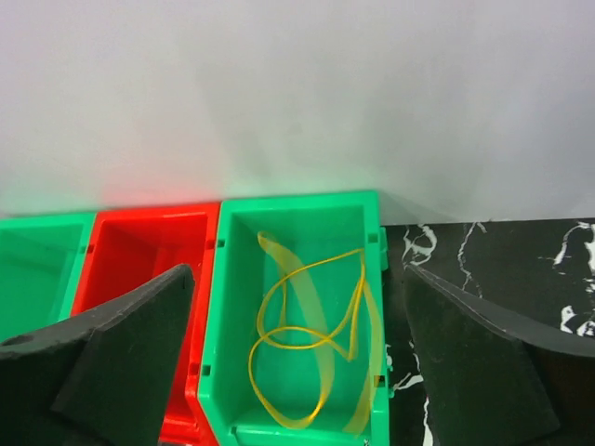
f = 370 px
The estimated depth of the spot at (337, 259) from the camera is 12 inches.
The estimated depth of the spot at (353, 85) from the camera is 7 inches.
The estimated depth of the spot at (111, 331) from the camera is 3 inches.
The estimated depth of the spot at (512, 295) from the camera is 11 inches.
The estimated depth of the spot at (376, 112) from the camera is 7 inches.
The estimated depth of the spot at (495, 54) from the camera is 6 inches.
